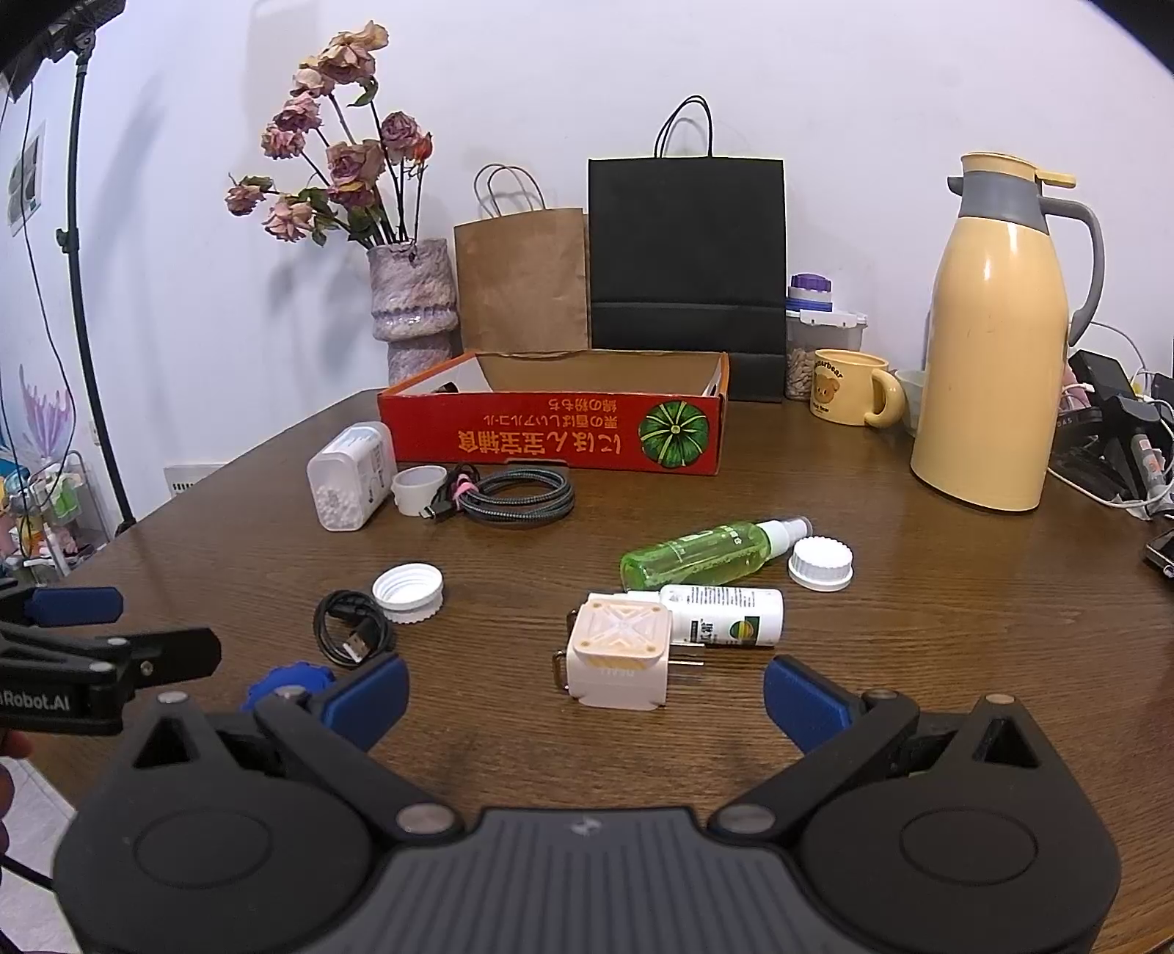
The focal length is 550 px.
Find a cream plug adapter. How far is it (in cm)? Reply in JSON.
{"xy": [617, 652], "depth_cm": 22.0}
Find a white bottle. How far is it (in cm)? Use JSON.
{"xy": [722, 615], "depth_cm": 25.2}
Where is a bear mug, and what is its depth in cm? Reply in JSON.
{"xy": [850, 386], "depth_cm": 56.5}
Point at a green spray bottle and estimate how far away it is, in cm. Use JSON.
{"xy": [707, 552], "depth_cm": 29.2}
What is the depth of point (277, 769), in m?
0.074
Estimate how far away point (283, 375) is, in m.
0.939
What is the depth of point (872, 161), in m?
0.577
